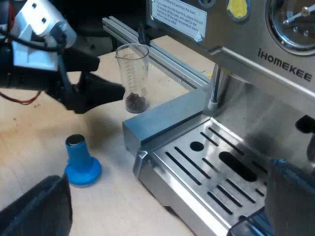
**Question:** how wide the blue tamper at pixel 80,161 is in centimetres?
**Answer:** 4.3

**Question:** What's nearer the camera in this picture, the espresso machine at pixel 275,64 or the blue tamper at pixel 80,161?
**Answer:** espresso machine

